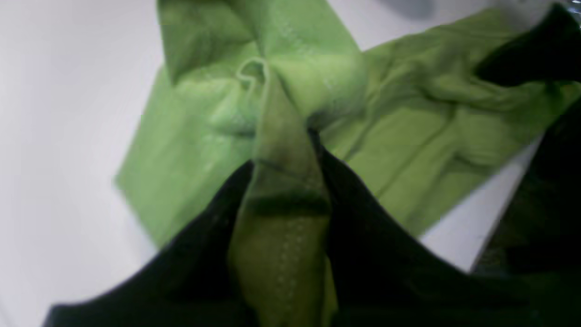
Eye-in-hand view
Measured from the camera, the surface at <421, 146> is 10 inches away.
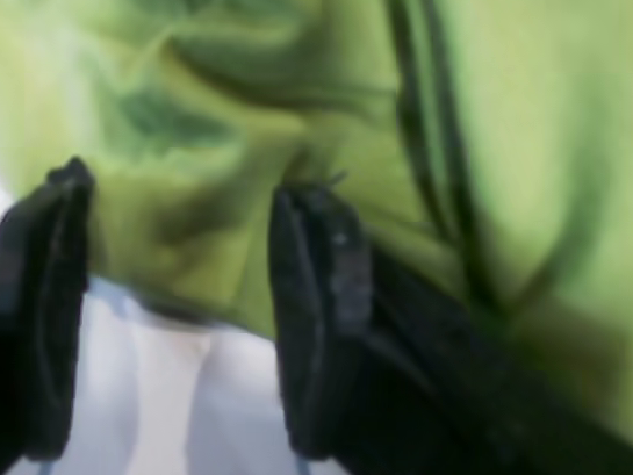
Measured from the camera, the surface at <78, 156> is 4 inches away.
